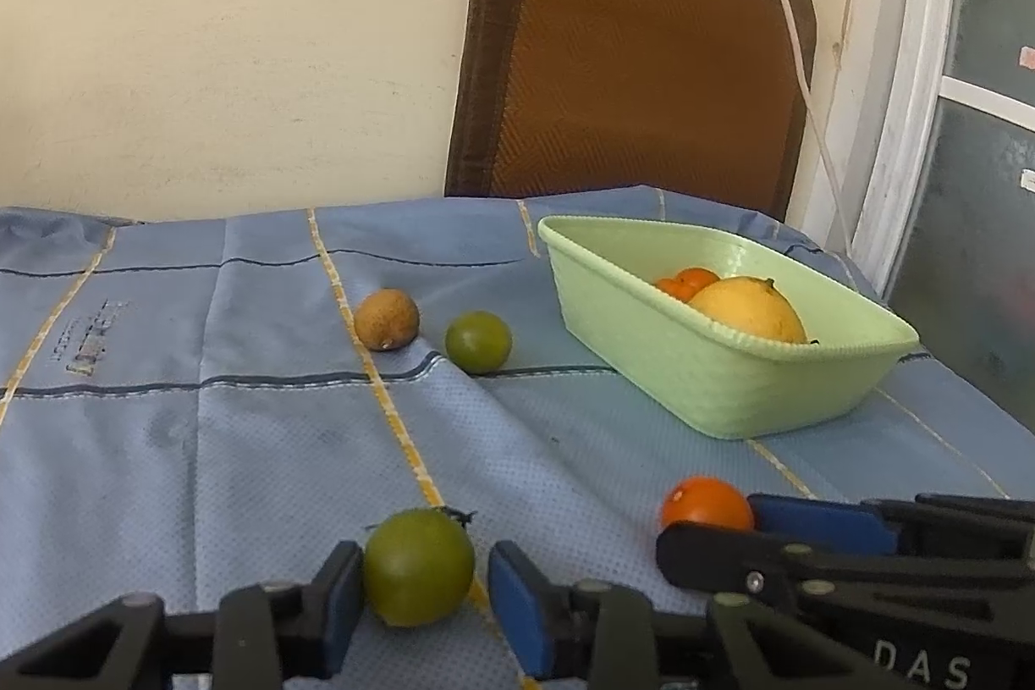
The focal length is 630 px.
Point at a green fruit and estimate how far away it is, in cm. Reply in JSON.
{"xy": [417, 556], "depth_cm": 13.8}
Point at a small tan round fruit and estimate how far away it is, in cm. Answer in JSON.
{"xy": [388, 316], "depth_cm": 27.3}
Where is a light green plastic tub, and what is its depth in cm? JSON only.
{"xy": [732, 384], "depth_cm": 22.8}
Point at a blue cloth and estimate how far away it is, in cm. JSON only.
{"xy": [196, 434], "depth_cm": 21.3}
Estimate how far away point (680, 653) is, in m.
0.09
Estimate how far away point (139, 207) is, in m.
0.43
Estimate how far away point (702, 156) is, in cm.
52.3
